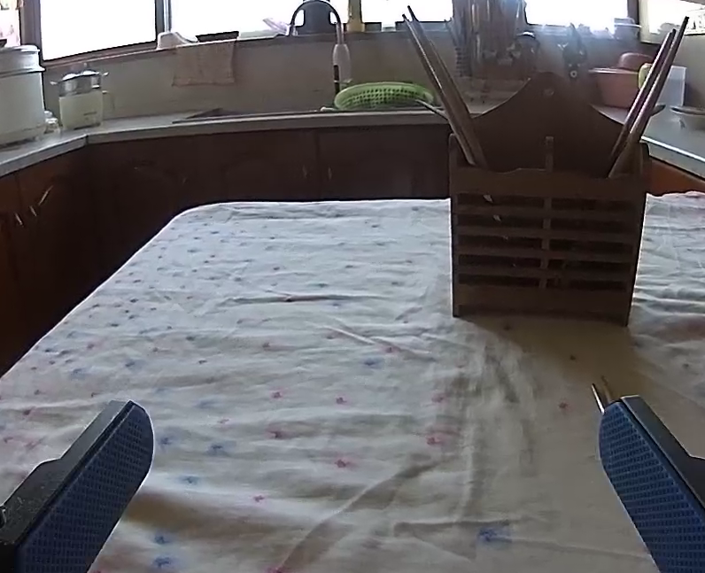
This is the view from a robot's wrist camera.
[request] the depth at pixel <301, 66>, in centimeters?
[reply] 182.9 centimeters
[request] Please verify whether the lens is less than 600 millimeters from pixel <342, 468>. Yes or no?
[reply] Yes
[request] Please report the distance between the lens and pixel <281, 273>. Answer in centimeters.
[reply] 50.8 centimeters
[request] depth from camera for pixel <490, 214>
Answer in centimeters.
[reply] 38.0 centimeters
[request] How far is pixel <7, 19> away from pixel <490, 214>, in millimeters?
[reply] 2372 millimeters
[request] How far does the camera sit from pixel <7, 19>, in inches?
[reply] 70.5 inches
